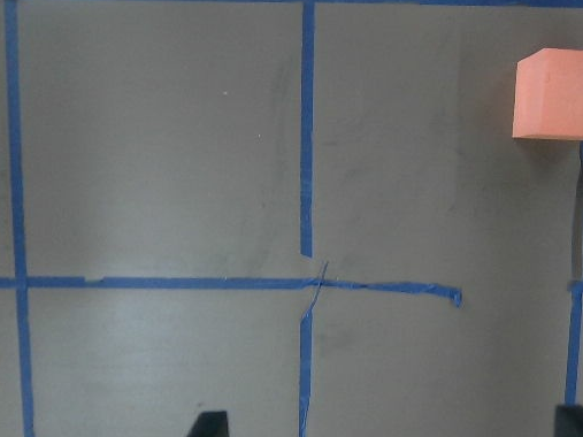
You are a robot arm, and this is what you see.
For the fingers to point straight at the orange block, how much horizontal and vertical travel is needed (inches)?
5.8 inches to the right and 5.3 inches up should do it.
Ignoring left-right and up-down, how far ahead of the fingers along the approach axis is the orange block (inches)?
Around 9.8 inches to go.
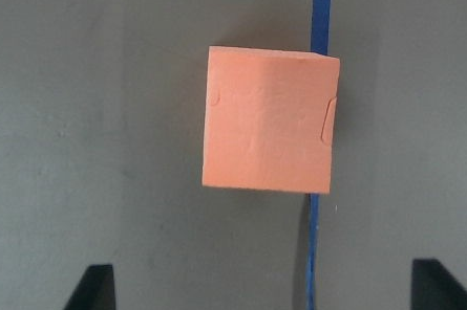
For the fingers to point straight at the orange block, how much horizontal and vertical travel is needed (inches)?
0.3 inches to the right and 2.0 inches up should do it.
Ignoring left-right and up-down, how far ahead of the fingers along the approach axis is the orange block (inches)?
Around 2.5 inches to go.
